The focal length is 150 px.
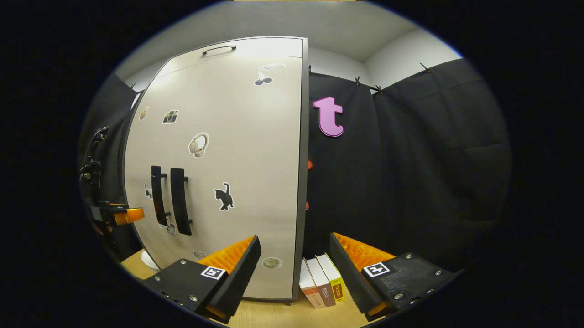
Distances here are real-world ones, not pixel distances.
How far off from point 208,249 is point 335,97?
0.935 meters

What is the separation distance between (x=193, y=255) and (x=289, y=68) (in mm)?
551

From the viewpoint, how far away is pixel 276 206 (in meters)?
0.255

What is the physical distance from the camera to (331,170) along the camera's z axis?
0.702 meters

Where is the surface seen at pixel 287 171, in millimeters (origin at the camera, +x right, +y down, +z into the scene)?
(-9, 9, 260)

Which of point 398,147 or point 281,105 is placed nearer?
point 281,105

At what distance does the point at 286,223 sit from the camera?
258mm

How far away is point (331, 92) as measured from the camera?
725 millimetres

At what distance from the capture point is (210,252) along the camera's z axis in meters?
0.223

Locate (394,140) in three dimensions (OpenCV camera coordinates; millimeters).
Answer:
(600, -182, 684)

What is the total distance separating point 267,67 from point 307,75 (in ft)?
0.325

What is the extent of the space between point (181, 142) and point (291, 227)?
0.288m

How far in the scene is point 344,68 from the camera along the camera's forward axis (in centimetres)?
101.5

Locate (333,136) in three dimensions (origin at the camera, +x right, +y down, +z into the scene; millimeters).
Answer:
(209, -180, 710)

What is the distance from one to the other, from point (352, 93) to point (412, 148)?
0.529m

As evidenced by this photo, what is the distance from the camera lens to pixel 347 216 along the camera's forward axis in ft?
2.300

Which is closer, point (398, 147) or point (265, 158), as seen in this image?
point (265, 158)

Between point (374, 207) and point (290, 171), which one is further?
point (374, 207)

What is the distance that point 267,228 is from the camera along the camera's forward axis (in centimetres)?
25.0

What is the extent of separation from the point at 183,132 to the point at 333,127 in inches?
26.10

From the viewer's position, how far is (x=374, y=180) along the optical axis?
72.7 cm
